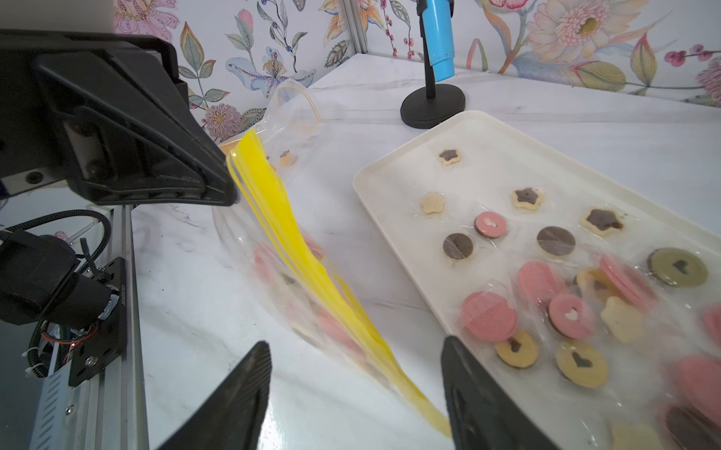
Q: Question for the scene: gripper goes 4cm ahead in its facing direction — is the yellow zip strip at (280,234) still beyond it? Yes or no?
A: no
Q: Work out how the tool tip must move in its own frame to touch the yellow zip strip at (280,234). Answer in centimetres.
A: It's 2.8cm to the left, 3.9cm up and 2.1cm forward in the gripper's frame.
